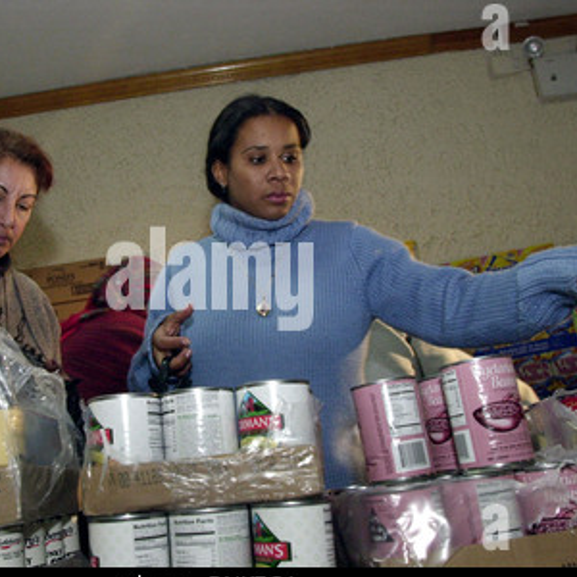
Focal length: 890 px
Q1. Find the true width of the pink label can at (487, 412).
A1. 78 millimeters

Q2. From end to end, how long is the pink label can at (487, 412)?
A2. 119 millimeters

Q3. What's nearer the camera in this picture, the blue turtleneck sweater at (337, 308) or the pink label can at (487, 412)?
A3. the pink label can

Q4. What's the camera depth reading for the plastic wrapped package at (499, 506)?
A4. 883 millimeters

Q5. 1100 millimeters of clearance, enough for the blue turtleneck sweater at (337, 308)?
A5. yes

